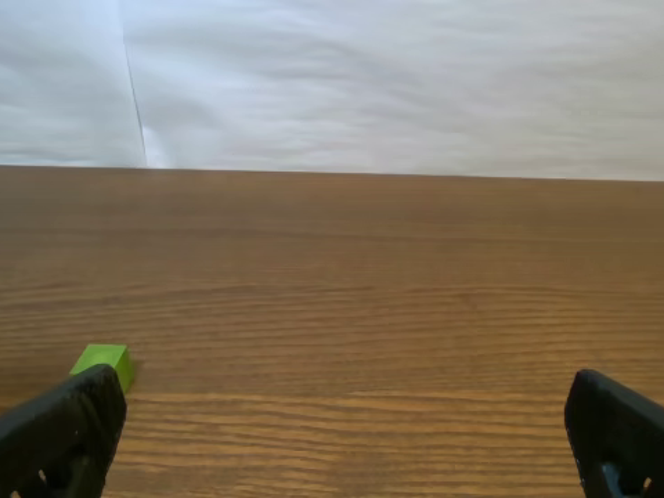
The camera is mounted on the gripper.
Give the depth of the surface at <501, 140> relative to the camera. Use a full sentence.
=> In camera coordinates, the surface at <501, 140> has a depth of 62.7 cm.
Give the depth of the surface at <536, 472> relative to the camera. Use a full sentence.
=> In camera coordinates, the surface at <536, 472> has a depth of 26.5 cm.
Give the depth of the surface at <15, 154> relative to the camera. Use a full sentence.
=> In camera coordinates, the surface at <15, 154> has a depth of 62.6 cm.
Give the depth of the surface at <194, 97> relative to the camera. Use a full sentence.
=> In camera coordinates, the surface at <194, 97> has a depth of 58.7 cm.
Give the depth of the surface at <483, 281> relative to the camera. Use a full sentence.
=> In camera coordinates, the surface at <483, 281> has a depth of 43.3 cm.
